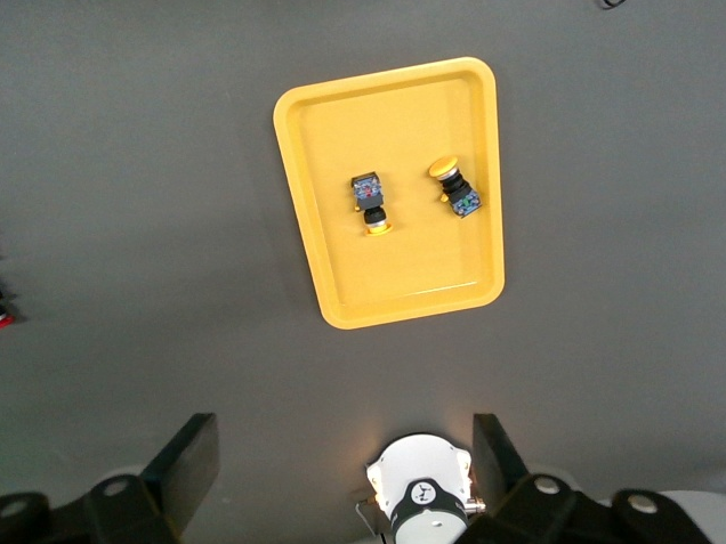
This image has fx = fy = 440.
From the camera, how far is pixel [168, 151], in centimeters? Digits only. 56.1
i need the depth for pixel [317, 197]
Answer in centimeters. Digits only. 59.2
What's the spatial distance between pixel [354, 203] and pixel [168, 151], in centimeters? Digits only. 24.6
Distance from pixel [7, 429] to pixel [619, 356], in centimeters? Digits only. 102.9
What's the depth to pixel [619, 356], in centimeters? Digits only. 72.7
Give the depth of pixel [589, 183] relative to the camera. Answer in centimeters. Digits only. 60.1
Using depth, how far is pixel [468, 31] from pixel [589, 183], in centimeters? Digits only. 26.1
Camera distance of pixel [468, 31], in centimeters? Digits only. 51.8
